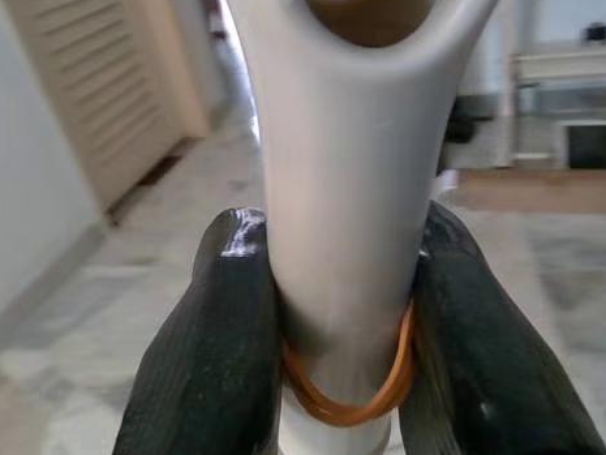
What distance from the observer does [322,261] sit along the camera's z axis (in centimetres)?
6.7

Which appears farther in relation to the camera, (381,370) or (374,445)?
(374,445)

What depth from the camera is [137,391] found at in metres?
0.064

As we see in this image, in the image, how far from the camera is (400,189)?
6.2 cm

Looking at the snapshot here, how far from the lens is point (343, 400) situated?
0.277 feet

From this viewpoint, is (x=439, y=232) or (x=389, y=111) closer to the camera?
(x=389, y=111)

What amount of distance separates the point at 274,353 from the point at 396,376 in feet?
0.066

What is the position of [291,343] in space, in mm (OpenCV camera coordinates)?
(-2, 17, 79)

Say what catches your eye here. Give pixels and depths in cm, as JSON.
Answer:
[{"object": "handle", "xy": [347, 172], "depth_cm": 6.0}]

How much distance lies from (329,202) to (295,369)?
30mm

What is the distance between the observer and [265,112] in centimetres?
6.2

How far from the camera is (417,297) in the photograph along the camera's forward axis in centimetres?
7.5

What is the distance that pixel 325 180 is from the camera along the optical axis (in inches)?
2.40

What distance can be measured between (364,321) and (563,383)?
2.5 cm

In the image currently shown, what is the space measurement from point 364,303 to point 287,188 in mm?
19

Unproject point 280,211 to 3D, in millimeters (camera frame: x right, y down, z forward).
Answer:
(-3, -2, 67)

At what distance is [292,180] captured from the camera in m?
0.063

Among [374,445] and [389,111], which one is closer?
[389,111]
